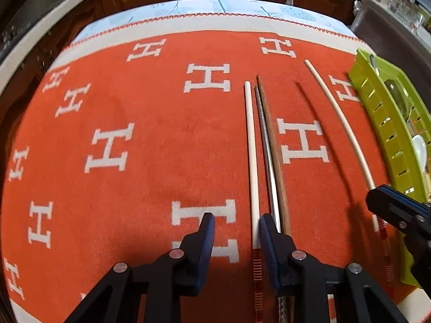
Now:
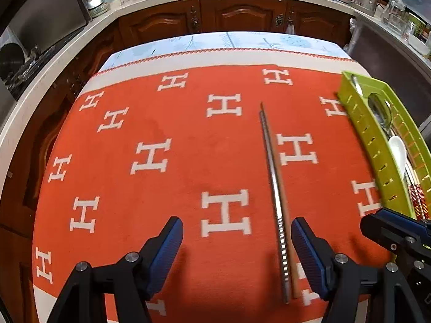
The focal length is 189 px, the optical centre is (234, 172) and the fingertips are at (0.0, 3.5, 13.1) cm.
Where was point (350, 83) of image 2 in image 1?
[368, 64]
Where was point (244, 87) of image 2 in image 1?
[235, 56]
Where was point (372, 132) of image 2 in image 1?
[392, 126]
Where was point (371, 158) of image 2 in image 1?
[389, 158]
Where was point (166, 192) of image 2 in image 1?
[125, 200]
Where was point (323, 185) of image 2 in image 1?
[335, 193]
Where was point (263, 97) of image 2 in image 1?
[259, 70]
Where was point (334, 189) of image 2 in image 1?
[348, 197]
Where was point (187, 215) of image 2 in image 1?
[151, 233]
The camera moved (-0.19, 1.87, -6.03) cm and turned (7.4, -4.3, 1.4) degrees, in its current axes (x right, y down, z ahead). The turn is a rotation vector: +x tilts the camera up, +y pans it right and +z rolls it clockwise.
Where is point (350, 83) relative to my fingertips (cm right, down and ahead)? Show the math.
Same point in image 1: (368, 64)
Lens distortion: too large to triangulate
Depth ≈ 22.3 cm
Right of the camera ≈ 17.6 cm
Down from the camera ≈ -13.5 cm
From the fingertips = (right, down, depth) − fingertips = (17.6, -13.5, 22.3) − (0.0, 3.5, 13.1) = (17.6, -17.0, 9.2) cm
Would closing now pinch that exact spot? no
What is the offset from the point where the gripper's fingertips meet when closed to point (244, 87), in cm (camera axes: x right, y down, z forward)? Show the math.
Same point in image 1: (235, 56)
Lens distortion: too large to triangulate
Depth ≈ 27.0 cm
Right of the camera ≈ 1.5 cm
Down from the camera ≈ -13.0 cm
From the fingertips = (right, down, depth) − fingertips = (1.5, -13.0, 27.0) − (0.0, 3.5, 13.1) = (1.5, -16.5, 13.9) cm
Would closing now pinch that exact spot? no
